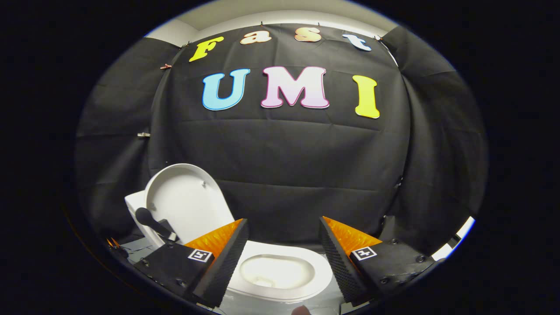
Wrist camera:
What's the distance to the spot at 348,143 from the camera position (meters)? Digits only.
0.707
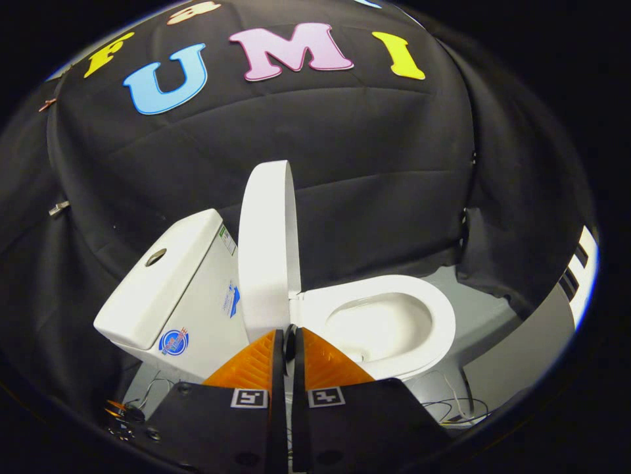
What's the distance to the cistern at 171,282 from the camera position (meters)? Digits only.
0.250
